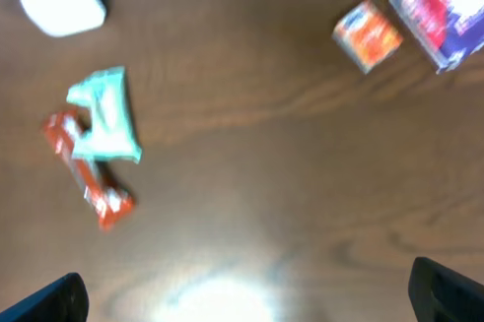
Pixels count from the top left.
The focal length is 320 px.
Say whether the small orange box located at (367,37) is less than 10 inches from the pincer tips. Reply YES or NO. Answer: NO.
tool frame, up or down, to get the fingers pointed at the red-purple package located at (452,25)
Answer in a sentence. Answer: To aim directly at the red-purple package located at (452,25), the end effector must shift, in its own frame, up.
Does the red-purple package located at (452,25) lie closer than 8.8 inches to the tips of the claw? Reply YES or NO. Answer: NO.
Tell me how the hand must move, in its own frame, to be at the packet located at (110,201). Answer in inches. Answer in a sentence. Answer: In the end effector's own frame, reaching the packet located at (110,201) takes a move of 6.7 inches left, 5.3 inches down and 11.7 inches forward.
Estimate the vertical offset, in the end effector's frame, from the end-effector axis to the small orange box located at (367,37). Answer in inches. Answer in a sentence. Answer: For the arm to point straight at the small orange box located at (367,37), its up/down shift in gripper coordinates is 2.5 inches up.
